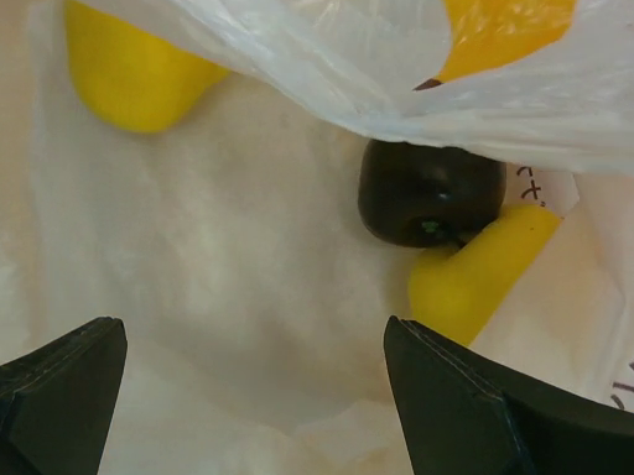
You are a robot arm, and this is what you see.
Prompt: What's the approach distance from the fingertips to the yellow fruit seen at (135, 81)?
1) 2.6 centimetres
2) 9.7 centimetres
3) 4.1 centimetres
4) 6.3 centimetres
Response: 2)

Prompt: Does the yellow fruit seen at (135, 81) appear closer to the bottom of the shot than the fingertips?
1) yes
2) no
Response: 2)

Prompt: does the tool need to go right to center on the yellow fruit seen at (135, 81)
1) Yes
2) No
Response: 2)

